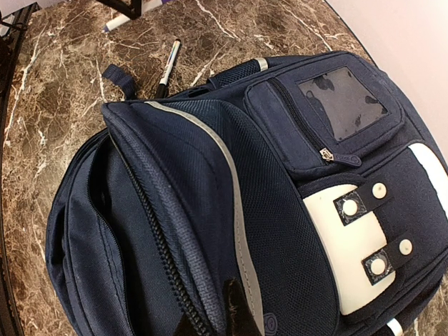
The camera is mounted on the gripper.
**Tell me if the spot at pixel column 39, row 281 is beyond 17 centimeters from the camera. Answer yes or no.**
yes

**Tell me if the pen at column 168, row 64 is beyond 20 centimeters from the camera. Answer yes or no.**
yes

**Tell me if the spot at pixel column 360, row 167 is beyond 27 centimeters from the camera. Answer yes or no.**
no

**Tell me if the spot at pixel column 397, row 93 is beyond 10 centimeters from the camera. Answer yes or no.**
yes

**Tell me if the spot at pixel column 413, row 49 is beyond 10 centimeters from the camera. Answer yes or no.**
yes

